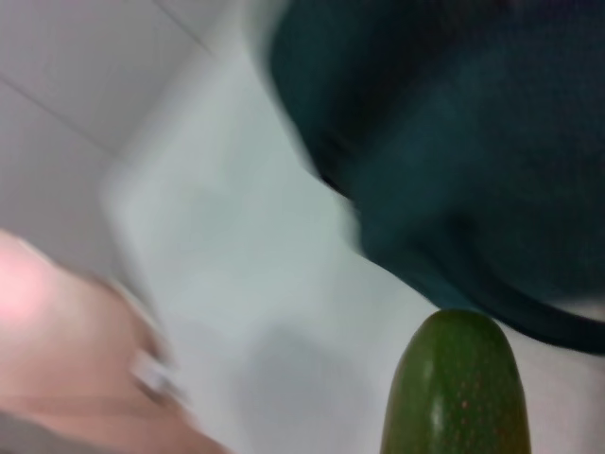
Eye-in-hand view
**Question:** How far does the surface at (x=216, y=329) lie from the point of view of this shot?
**Answer:** 510 mm

**Question:** the surface at (x=543, y=420) further from lens than the surface at (x=266, y=304)
**Answer:** no

**Question:** What's the range from the camera to the surface at (x=281, y=346)?
**Answer:** 450 mm

**Question:** how much behind the surface at (x=560, y=378) is the surface at (x=188, y=246)
**Answer:** 298 mm

**Question:** What depth would a depth sensor at the camera report for the surface at (x=279, y=299)?
**Answer:** 472 mm

